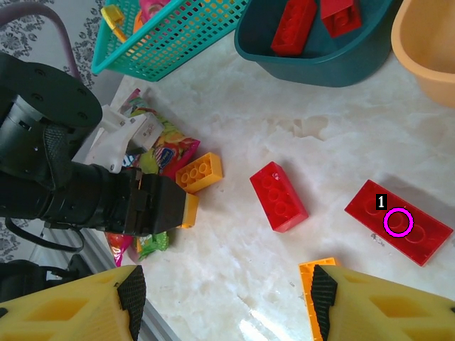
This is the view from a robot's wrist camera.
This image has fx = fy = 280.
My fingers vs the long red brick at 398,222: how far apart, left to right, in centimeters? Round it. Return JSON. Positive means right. {"right_cm": 12}
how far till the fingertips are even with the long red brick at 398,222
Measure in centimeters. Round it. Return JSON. {"value_cm": 10}
